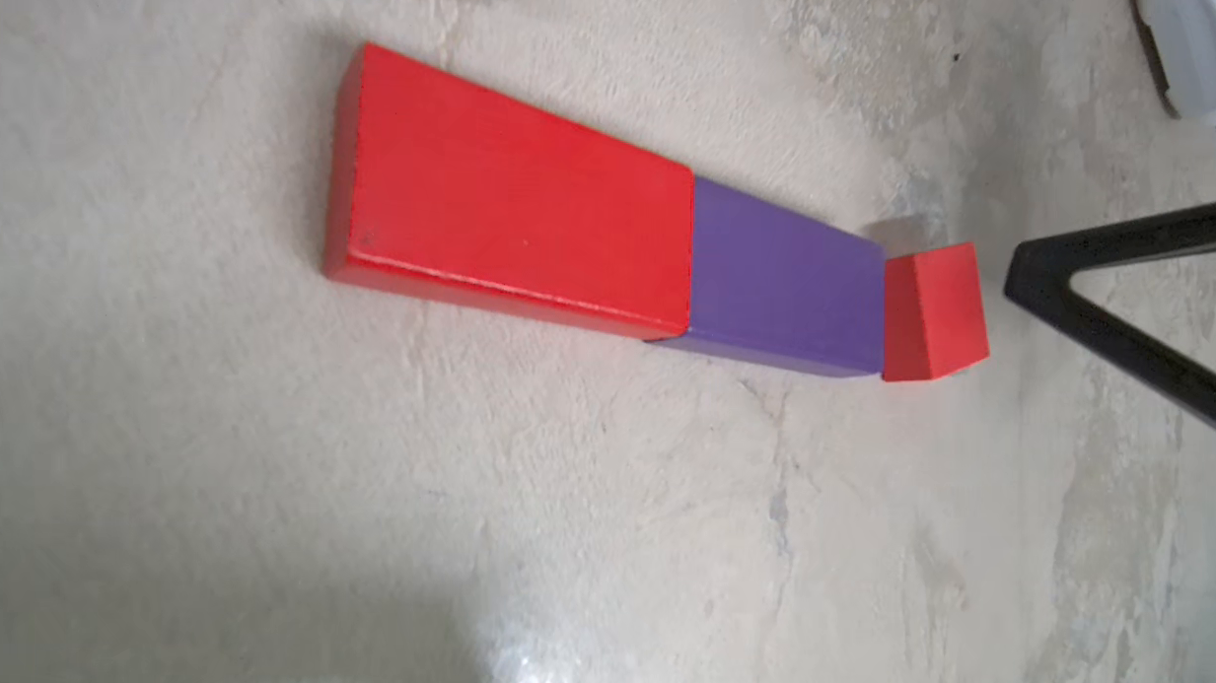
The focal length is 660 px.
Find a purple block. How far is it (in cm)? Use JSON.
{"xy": [788, 281], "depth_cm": 13.8}
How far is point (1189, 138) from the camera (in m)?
0.339
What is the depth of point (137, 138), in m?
0.084
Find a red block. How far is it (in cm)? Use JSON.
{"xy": [492, 207], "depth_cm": 9.9}
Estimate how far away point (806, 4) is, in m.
0.165
